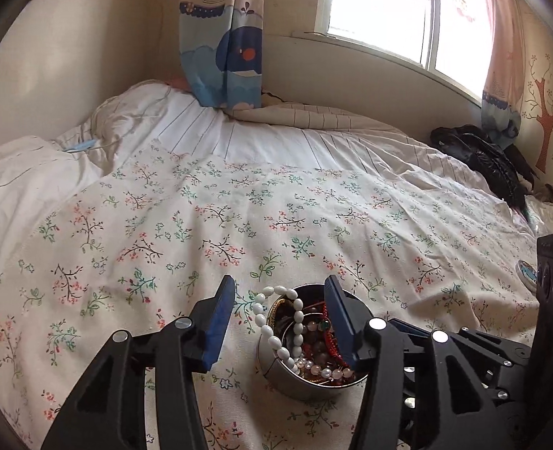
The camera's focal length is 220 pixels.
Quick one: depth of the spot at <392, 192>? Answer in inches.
17.1 in from the camera.
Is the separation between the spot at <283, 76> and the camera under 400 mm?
no
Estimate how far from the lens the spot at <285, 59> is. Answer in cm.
That's 79.5 cm.
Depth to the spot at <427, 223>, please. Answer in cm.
About 35.5 cm.
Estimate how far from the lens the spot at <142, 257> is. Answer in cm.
About 21.5 cm.
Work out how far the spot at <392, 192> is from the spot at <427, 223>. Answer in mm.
Straight line: 111 mm.
